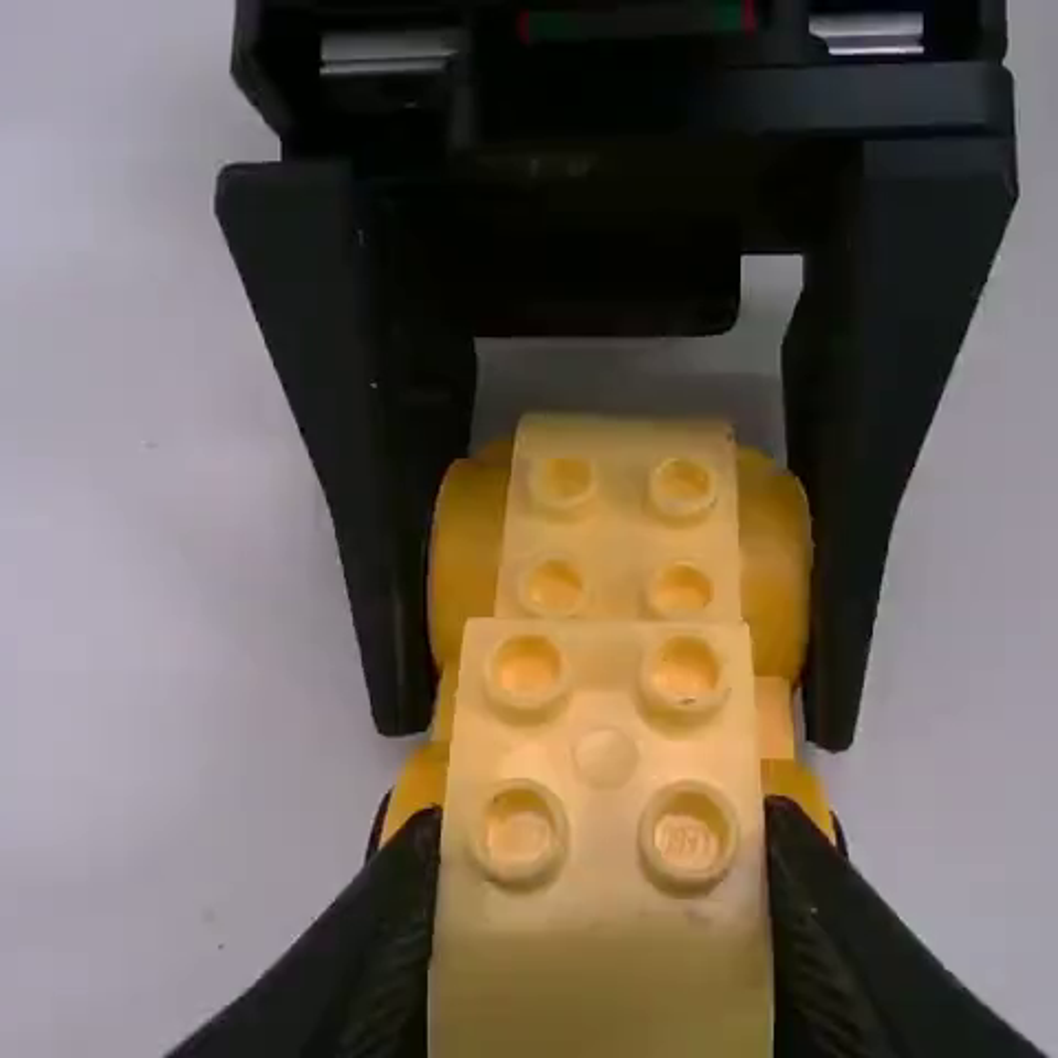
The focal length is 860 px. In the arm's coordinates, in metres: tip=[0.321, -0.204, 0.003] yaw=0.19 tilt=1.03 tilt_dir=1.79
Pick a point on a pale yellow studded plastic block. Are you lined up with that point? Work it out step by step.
Pale yellow studded plastic block: pixel (598, 909)
Spot straight below the gripper: (605, 849)
Offset right in the image: about -0.001 m
Offset up in the image: about -0.008 m
Image right, in the arm's axes = (cos(yaw), sin(yaw)) = (cos(0.19), sin(0.19)) = (0.982, 0.189)
Image up, in the arm's axes = (-sin(yaw), cos(yaw)) = (-0.189, 0.982)
Move = offset right * image right + offset up * image up = -0.001 * (0.982, 0.189) + (-0.008) * (-0.189, 0.982) = (0.001, -0.008) m
New position = tip + move = (0.321, -0.204) + (0.001, -0.008) = (0.322, -0.212) m
Distance to move = sqrt(0.001^2 + (-0.008)^2) = 0.008 m
Lined up (within 0.02 m)? 0.008 < 0.02, so yes
